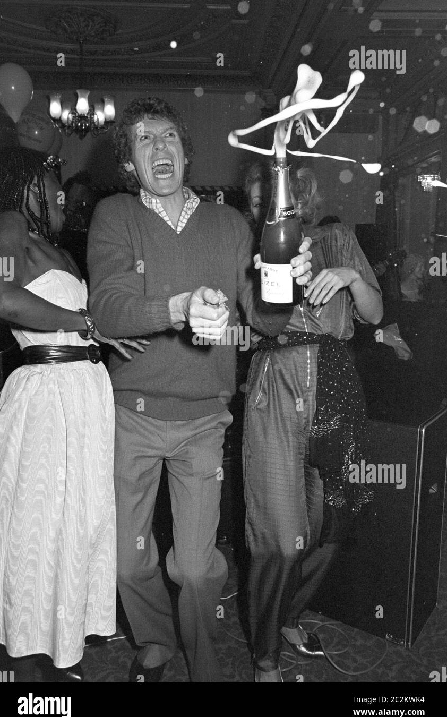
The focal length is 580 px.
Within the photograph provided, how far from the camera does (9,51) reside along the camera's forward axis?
6846 millimetres

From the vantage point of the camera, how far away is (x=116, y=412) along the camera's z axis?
1.66 meters

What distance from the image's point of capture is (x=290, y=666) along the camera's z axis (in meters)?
1.90

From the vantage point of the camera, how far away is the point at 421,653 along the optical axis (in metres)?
1.98

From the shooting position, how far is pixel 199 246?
5.32 ft

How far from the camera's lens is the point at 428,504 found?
201 centimetres

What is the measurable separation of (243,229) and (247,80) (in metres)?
6.76

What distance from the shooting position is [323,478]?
1742 mm

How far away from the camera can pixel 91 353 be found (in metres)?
1.69

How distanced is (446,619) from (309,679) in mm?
653

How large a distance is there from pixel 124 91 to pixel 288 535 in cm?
764

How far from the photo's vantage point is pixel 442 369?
4.65 m

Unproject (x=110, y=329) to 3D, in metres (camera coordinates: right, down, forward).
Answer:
(-0.29, -0.07, 1.46)

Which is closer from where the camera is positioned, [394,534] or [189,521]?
[189,521]

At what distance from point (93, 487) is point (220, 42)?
20.7ft

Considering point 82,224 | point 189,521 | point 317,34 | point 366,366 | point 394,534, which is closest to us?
point 189,521

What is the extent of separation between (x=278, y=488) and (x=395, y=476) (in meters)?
0.48

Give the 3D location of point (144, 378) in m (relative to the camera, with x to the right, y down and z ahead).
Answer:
(-0.22, 0.06, 1.59)

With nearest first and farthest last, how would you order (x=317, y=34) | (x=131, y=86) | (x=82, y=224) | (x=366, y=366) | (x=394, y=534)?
(x=394, y=534) → (x=366, y=366) → (x=82, y=224) → (x=317, y=34) → (x=131, y=86)

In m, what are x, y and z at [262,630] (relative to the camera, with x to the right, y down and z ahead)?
(0.12, 0.82, 1.73)

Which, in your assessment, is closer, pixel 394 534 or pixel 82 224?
pixel 394 534

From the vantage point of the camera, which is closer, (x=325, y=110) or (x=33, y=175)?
(x=33, y=175)

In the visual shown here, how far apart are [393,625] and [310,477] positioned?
71 centimetres
